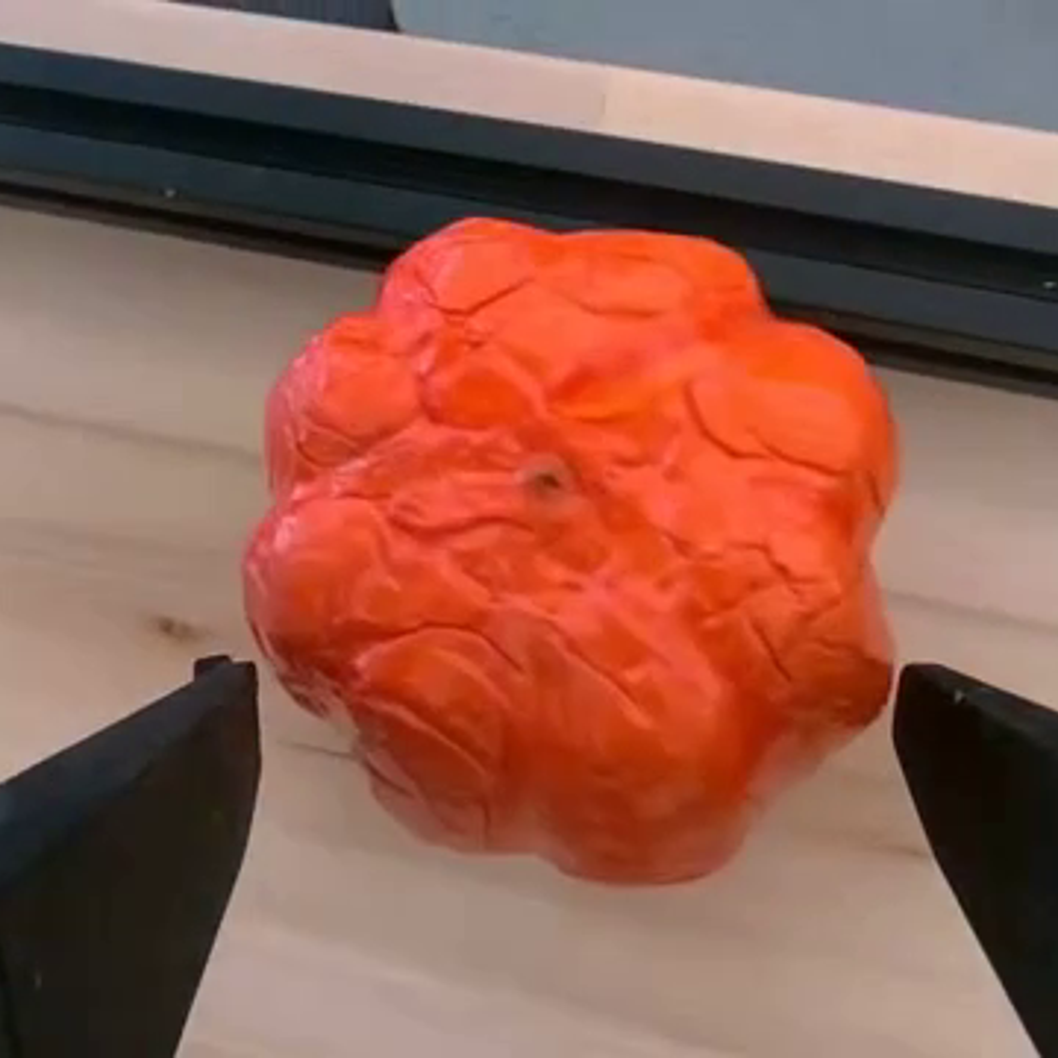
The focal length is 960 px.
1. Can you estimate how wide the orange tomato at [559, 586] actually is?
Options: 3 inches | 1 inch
3 inches
